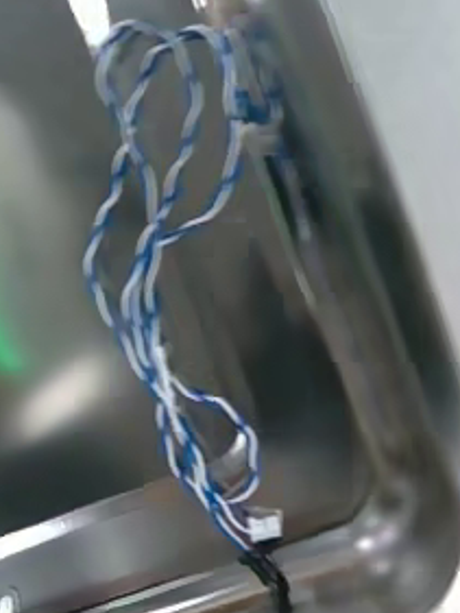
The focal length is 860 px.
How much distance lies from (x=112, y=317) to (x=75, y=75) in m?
0.063

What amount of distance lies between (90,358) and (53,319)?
1.4 cm

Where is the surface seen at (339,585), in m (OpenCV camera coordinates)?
(0.028, 0.073, 0.220)

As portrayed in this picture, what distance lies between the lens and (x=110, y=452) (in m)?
0.237

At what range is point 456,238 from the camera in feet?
0.725

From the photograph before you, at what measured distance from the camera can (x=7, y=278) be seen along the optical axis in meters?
0.236

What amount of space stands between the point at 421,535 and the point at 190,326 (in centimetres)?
8.1

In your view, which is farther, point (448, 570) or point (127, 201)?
point (127, 201)

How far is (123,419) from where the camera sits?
0.773 feet

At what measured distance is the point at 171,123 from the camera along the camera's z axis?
227 millimetres

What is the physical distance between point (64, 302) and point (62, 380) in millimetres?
21

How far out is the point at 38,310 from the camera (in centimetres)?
23.6

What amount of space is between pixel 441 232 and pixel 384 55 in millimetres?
47

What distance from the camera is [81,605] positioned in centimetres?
24.2

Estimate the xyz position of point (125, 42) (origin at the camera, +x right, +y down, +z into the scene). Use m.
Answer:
(-0.026, -0.067, 0.227)

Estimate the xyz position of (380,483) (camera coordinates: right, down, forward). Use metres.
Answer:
(0.040, 0.047, 0.227)

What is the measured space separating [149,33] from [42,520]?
0.134m

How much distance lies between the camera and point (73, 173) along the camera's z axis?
0.232 m

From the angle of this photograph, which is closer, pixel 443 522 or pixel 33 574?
pixel 443 522

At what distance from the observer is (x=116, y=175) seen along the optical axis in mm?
230

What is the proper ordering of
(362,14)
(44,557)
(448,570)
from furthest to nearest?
1. (44,557)
2. (362,14)
3. (448,570)

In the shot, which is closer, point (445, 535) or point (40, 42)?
point (445, 535)

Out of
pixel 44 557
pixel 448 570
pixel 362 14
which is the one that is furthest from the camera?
pixel 44 557
